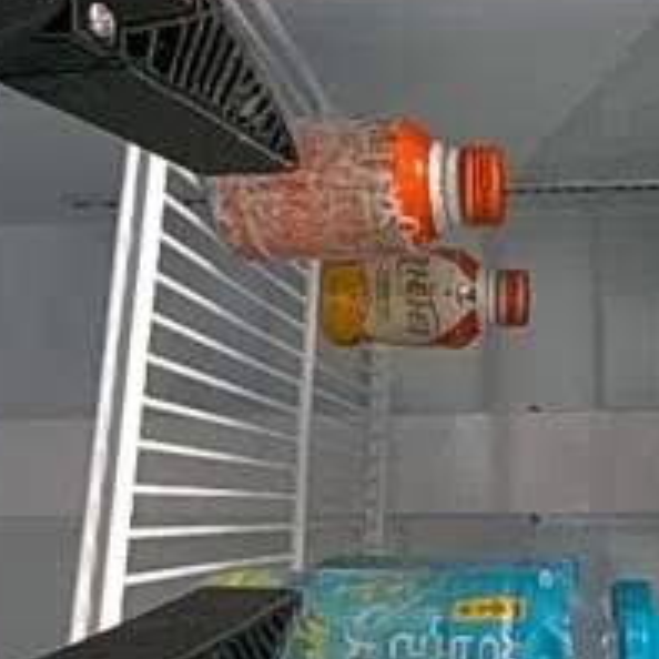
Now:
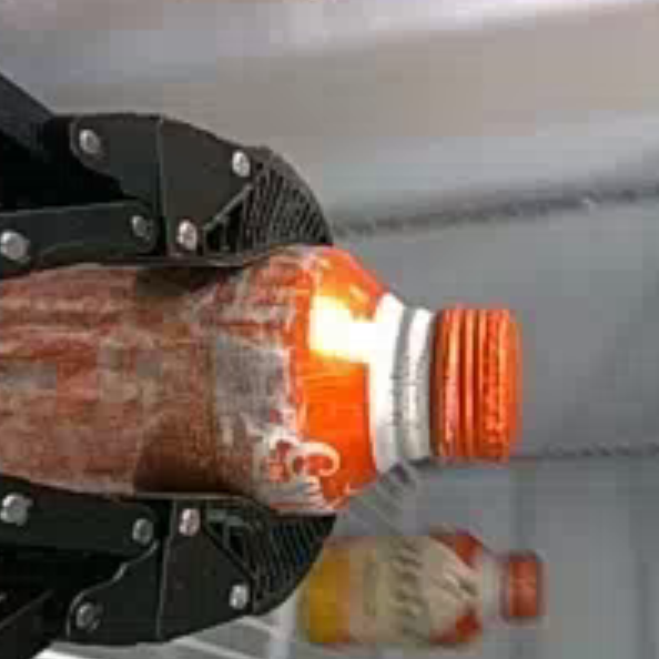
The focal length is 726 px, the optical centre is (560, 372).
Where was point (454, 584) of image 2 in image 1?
[456, 291]
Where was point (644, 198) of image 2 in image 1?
out of view
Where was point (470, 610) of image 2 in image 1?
[471, 314]
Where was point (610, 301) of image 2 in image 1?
[604, 42]
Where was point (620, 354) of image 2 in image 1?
[604, 96]
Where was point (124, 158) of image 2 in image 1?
moved
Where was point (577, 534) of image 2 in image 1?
[543, 264]
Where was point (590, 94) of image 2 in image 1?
out of view
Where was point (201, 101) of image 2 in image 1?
out of view
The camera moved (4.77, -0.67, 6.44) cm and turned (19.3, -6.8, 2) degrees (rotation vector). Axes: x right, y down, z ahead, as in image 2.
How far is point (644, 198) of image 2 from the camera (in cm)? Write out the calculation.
Match in image 1: out of view, so can't triangulate
Depth by eye: about 32.8 cm
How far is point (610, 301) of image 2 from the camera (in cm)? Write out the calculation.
Match in image 1: (604, 42)
Lens distortion: small
With the camera's turn undone = (604, 42) rotated by (-19.3, 6.8, -2) degrees = (678, 302)
Parallax in x = 678 - 610 = 68 px
Pixels from centre = 678 - 560 = 118 px
Depth = (focal length * move right - pixels from centre * move ahead) / parallax = (726 * 4.77 - 118 * 6.44) / 68 = (3463.02 - 759.92) / 68 = 2703.1 / 68 = 39.8 cm
